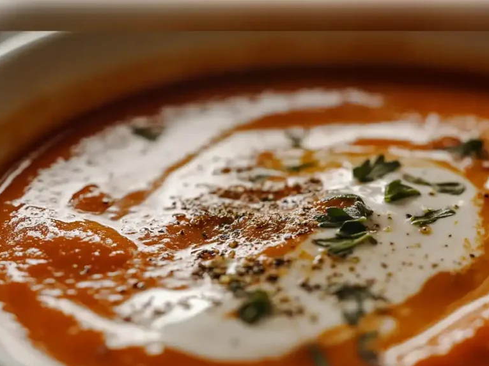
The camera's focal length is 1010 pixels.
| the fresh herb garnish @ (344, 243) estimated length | 1.2 cm |
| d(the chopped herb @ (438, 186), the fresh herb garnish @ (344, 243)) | 3.3 cm |
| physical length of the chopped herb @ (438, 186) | 1.4 cm |
